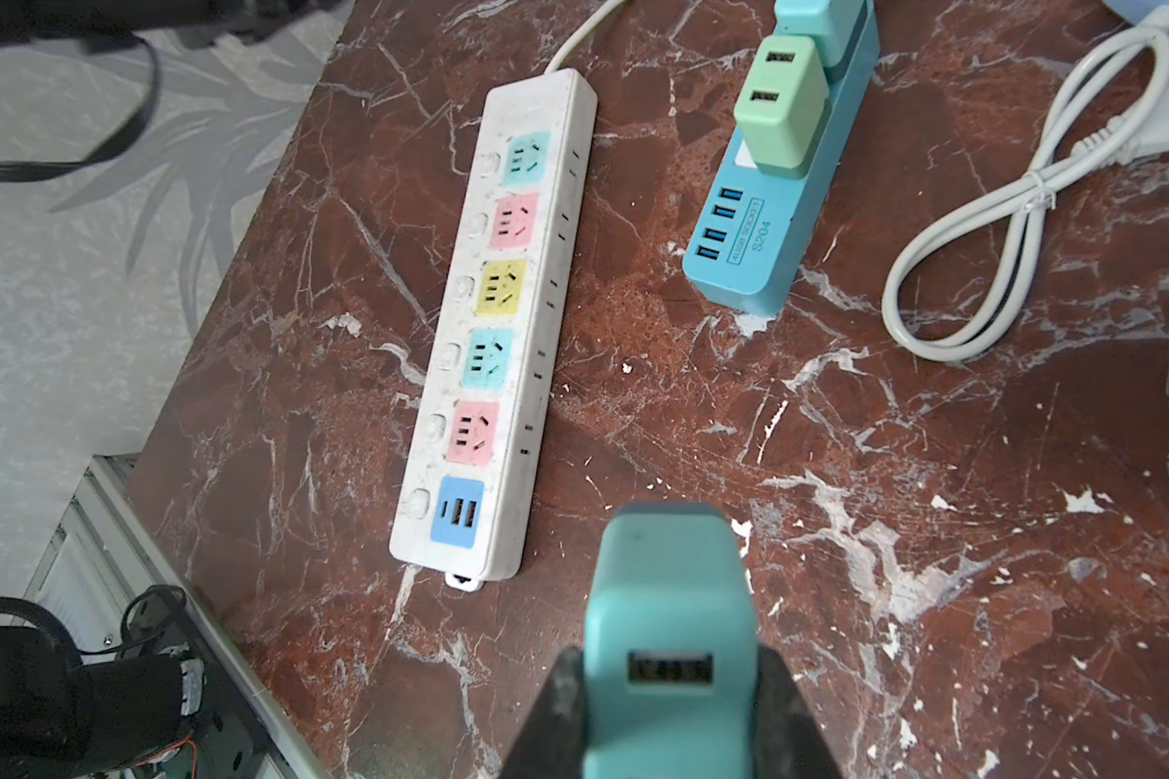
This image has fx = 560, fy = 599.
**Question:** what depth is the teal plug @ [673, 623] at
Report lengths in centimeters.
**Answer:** The teal plug @ [673, 623] sits about 8.2 centimeters away.

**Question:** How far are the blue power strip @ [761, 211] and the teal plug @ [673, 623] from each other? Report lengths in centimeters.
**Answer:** I'd say 22.7 centimeters.

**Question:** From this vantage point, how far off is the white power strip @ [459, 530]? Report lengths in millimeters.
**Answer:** Looks like 311 millimeters.

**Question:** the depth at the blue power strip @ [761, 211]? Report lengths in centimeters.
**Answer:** The blue power strip @ [761, 211] sits about 27.8 centimeters away.

